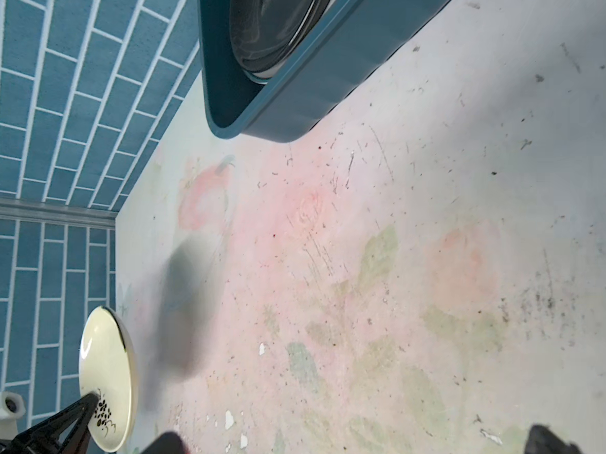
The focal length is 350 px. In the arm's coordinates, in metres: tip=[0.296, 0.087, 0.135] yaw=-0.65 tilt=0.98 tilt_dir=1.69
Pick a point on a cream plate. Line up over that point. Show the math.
Cream plate: at (108, 376)
Going straight down, the gripper lands at: (517, 381)
Offset right in the picture ≈ -0.426 m
Offset up in the picture ≈ -0.035 m
Picture right, in the arm's axes = (cos(yaw), sin(yaw)) = (cos(-0.65), sin(-0.65)) = (0.796, -0.605)
Picture up, in the arm's axes = (-sin(yaw), cos(yaw)) = (0.605, 0.796)
Move = offset right · picture right + offset up · picture up = -0.426 · (0.796, -0.605) + (-0.035) · (0.605, 0.796) = (-0.360, 0.230) m
Goal = tip + move = (0.296, 0.087) + (-0.360, 0.230) = (-0.064, 0.317) m
Distance to move = √((-0.360)² + 0.230²) = 0.427 m
Already lined up (within 0.02 m)? 0.427 ≥ 0.02, so no
